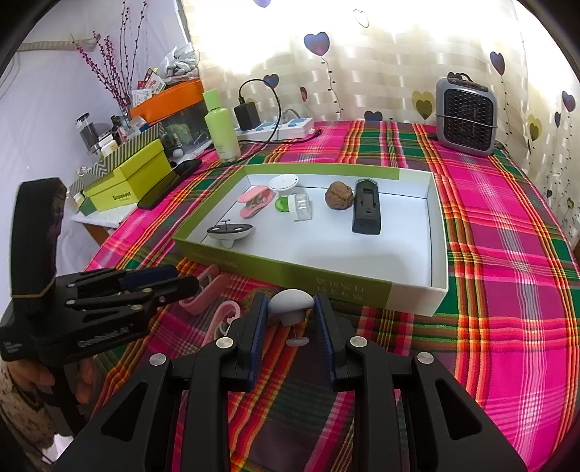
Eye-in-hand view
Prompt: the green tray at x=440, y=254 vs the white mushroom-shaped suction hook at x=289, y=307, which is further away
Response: The green tray, by depth.

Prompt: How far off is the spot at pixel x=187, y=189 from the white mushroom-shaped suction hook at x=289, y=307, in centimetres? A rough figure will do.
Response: The distance is about 34 cm.

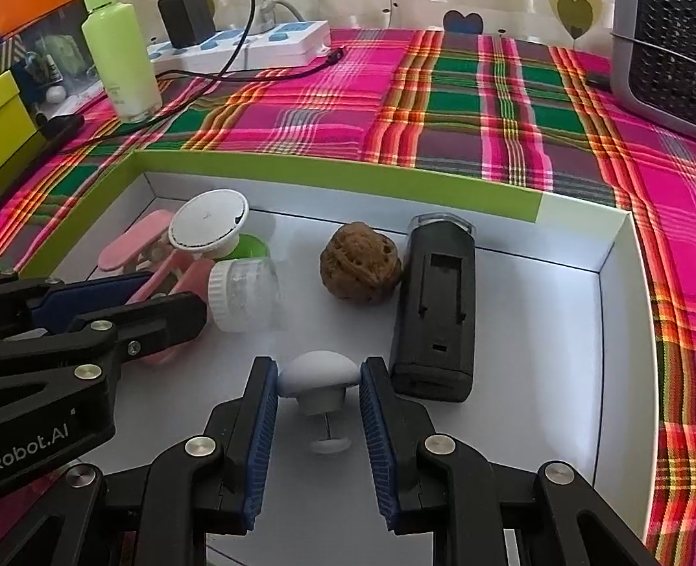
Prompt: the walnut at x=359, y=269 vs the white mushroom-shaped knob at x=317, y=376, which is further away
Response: The walnut, by depth.

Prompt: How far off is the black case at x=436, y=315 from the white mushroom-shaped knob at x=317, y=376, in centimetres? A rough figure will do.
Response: The distance is about 4 cm.

